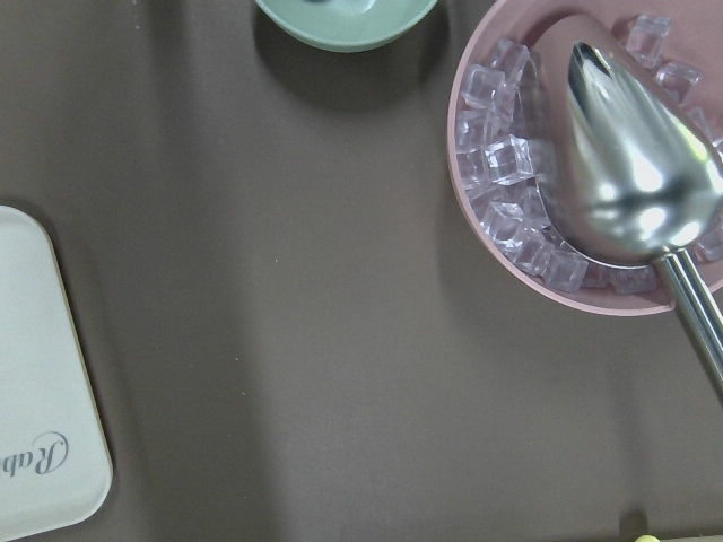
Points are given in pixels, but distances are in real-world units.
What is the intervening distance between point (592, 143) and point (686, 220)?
0.208ft

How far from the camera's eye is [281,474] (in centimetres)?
37.3

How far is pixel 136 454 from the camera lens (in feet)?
1.204

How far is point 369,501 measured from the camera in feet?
1.235

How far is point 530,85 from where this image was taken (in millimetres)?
318

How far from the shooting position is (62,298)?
0.359 meters

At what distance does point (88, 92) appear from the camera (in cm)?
35.8

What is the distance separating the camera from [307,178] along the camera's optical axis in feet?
1.205

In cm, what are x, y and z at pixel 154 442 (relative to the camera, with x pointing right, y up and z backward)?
(-14.7, -12.2, -36.7)

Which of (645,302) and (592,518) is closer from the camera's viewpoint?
(645,302)

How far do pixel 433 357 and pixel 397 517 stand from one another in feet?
0.392

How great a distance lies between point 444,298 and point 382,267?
0.165ft

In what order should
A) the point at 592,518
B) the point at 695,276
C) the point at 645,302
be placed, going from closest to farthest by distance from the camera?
the point at 695,276 < the point at 645,302 < the point at 592,518

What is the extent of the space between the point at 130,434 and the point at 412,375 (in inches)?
8.00

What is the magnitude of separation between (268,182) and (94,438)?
21.6 centimetres

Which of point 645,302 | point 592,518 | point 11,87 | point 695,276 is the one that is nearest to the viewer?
point 695,276

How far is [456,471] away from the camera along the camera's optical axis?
379 mm

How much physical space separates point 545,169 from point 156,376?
292 millimetres

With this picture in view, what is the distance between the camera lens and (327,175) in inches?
14.49

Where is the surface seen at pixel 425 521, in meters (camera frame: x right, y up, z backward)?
(0.045, -0.183, -0.379)

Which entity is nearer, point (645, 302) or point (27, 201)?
point (645, 302)

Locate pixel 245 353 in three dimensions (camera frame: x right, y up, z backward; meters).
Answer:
(-0.083, -0.060, -0.369)
